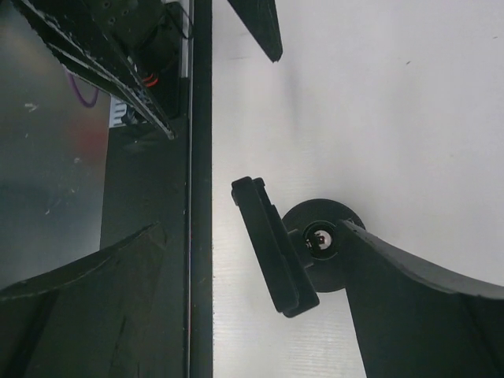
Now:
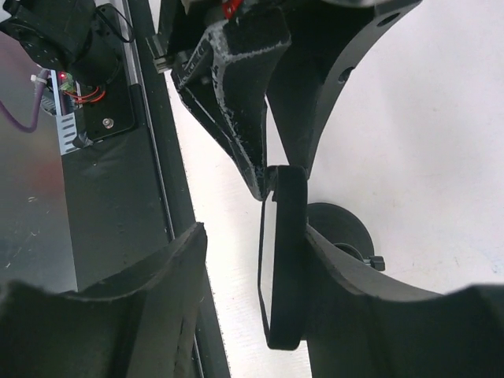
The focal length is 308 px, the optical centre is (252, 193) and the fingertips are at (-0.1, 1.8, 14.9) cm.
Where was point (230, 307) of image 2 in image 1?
[225, 292]
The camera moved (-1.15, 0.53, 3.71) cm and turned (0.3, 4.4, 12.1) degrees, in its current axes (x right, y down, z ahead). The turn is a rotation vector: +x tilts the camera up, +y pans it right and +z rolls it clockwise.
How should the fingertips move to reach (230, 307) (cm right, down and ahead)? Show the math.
Same point in image 1: (225, 292)
Lens distortion: small
Corrected for the turn = (225, 292) rotated by (-0.3, -4.4, -12.1) degrees = (223, 300)
Disparity in x = 223 - 230 = -7 px, too small to triangulate
Depth ≈ 35.1 cm
Right of the camera = (x - centre x) · depth / focal length = (230 - 252) · 35.1 / 308 = -2.5 cm
Down from the camera = (y - centre y) · depth / focal length = (307 - 193) · 35.1 / 308 = 13.0 cm
From the fingertips = (right, down, depth) - fingertips = (-2.5, 13.0, 35.1) - (-0.1, 1.8, 14.9) = (-2.4, 11.2, 20.2) cm
Would the fingertips close on that exact spot? no
